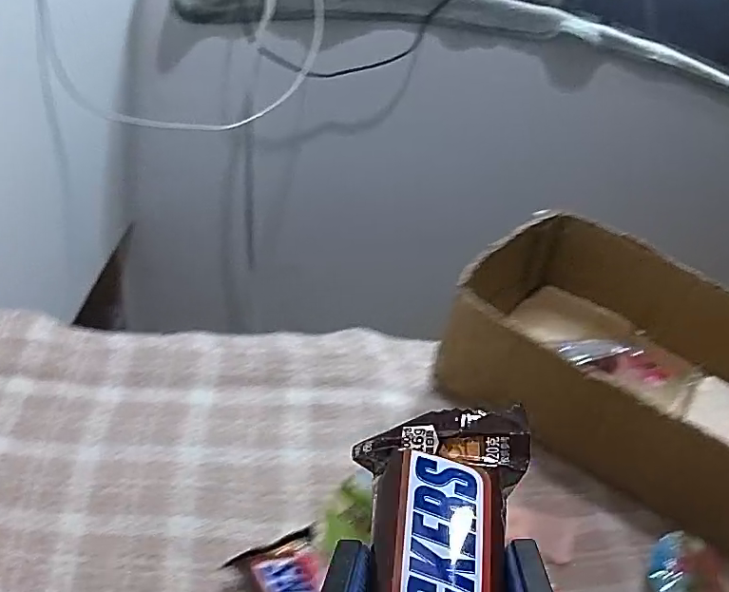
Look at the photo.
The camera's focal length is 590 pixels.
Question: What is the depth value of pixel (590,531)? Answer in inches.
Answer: roughly 9.3 inches

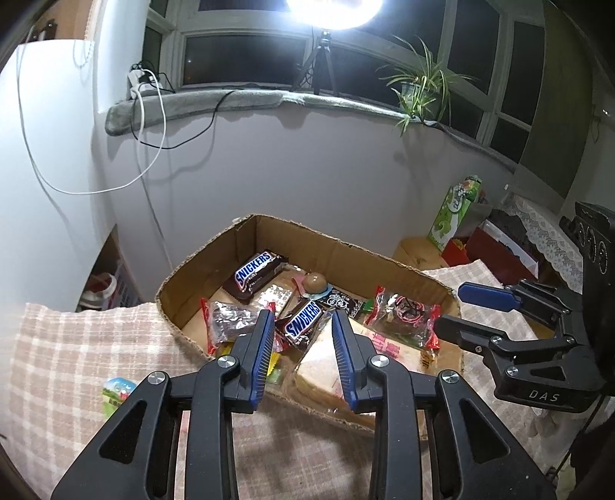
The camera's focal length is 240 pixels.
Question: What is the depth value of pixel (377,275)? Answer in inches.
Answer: roughly 10.1 inches

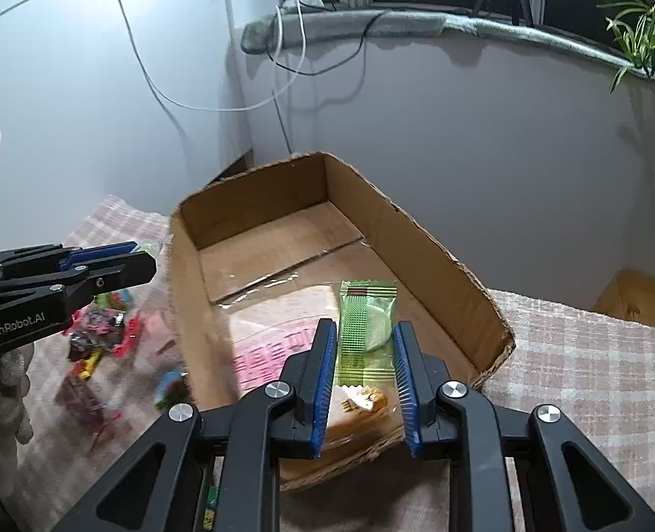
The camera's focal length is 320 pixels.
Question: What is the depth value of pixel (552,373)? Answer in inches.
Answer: roughly 7.2 inches

